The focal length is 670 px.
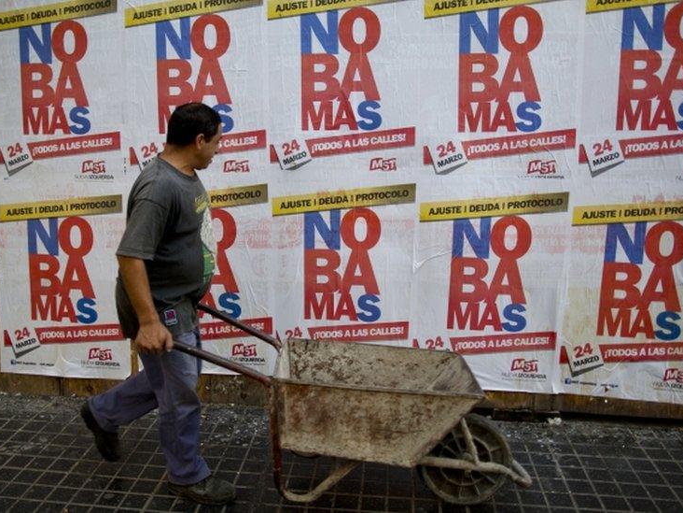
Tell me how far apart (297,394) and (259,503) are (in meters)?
0.88

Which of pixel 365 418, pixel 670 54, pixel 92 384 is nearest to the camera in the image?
pixel 365 418

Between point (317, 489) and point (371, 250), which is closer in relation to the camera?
point (317, 489)

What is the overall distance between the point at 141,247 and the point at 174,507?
4.88 ft

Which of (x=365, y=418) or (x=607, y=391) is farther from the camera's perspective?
(x=607, y=391)

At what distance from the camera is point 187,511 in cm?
365

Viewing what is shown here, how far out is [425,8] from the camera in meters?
4.37

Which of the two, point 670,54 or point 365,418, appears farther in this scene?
point 670,54

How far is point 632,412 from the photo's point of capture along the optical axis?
186 inches

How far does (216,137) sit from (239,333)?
5.73ft

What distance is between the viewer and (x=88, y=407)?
4.01 metres

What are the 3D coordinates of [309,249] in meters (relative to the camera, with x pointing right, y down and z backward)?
(-0.22, -0.05, -4.67)

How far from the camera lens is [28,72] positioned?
15.5 feet

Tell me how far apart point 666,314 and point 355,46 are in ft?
8.95

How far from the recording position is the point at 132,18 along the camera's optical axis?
180 inches

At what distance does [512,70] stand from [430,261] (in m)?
1.35

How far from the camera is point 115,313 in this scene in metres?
4.86

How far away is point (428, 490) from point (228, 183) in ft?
7.80

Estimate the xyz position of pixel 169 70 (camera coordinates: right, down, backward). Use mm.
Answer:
(-1174, -1266, -4589)

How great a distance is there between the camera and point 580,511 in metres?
3.72

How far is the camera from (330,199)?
4.59 meters

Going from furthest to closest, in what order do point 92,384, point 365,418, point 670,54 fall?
point 92,384
point 670,54
point 365,418

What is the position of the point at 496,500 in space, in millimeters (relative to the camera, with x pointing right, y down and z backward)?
(874, 1371, -3797)
